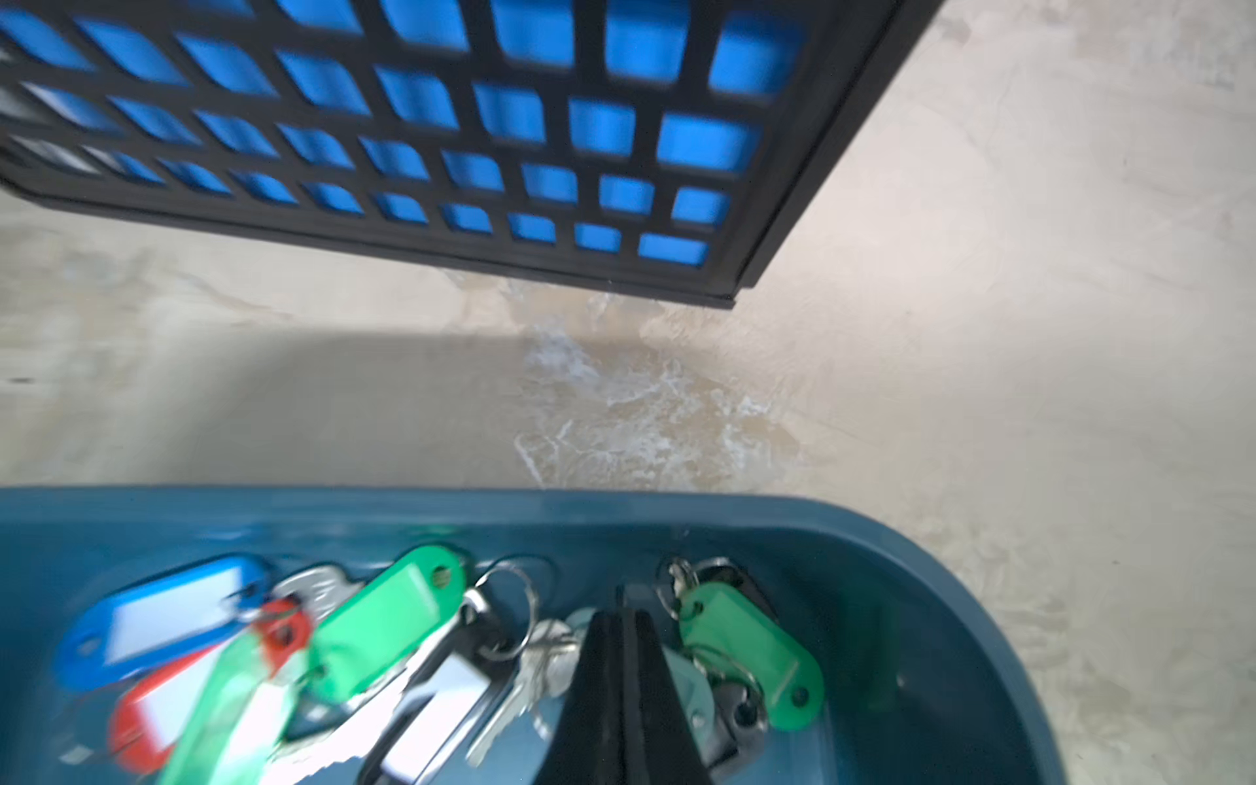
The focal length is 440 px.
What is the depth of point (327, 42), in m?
0.089
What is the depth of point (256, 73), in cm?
10.0
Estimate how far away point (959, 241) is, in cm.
18.5
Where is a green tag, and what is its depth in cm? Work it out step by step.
Location: (730, 636)
Edges: (683, 595), (817, 713)
Apparent size = √((817 - 683)² + (713 - 595)²) = 179 px
Physical size ≈ 5.2 cm
Distance = focal length · physical size / apparent size = 440 · 5.2 / 179 = 12.8 cm
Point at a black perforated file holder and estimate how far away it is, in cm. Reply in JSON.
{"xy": [582, 151], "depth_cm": 10.9}
